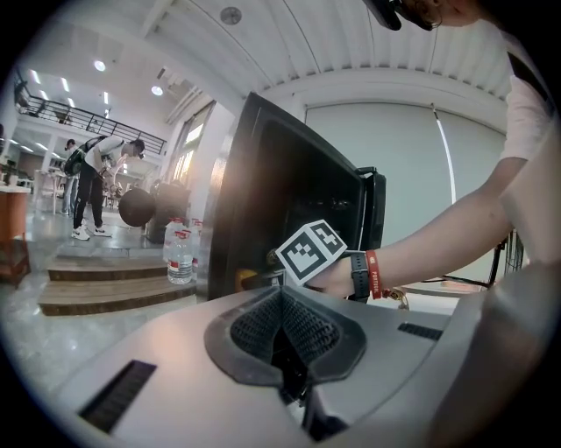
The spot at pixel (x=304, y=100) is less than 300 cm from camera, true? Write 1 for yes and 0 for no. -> 1
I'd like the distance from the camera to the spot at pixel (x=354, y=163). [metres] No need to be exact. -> Looks like 1.37 m.
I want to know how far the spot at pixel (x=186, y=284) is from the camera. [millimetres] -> Its depth is about 1173 mm.
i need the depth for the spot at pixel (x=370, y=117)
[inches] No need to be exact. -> 50 in, roughly.
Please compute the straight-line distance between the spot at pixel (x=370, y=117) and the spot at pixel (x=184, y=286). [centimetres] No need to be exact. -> They're about 301 cm apart.
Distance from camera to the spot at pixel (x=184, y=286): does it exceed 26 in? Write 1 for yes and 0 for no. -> 1
